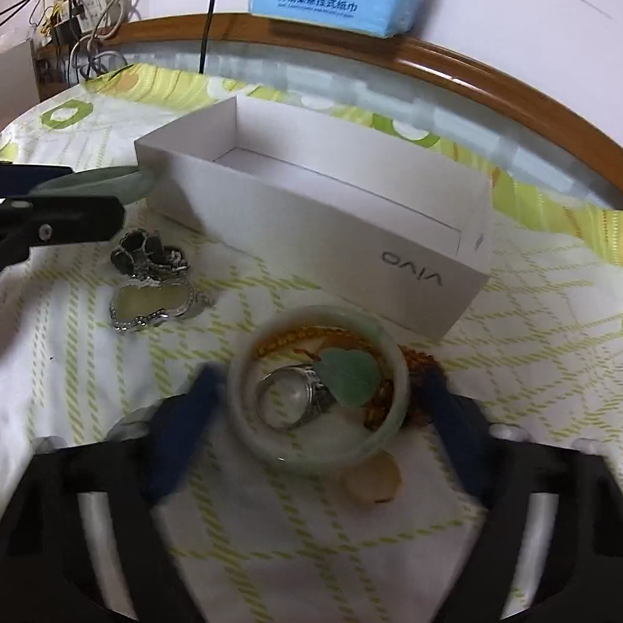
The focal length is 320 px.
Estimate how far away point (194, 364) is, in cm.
11.9
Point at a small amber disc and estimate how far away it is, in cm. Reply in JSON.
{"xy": [374, 483], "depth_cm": 9.6}
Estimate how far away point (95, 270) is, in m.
0.141
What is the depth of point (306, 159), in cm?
20.8
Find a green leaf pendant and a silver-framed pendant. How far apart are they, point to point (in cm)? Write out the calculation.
Green leaf pendant: at (353, 376), depth ≈ 11.5 cm
Silver-framed pendant: at (149, 305), depth ≈ 13.2 cm
Gap across the image ≈ 9.3 cm
Depth gap = 13.2 - 11.5 = 1.7 cm
Total distance = sqrt(gap across the image^2 + depth gap^2) = sqrt(9.3^2 + 1.7^2) = 9.5 cm
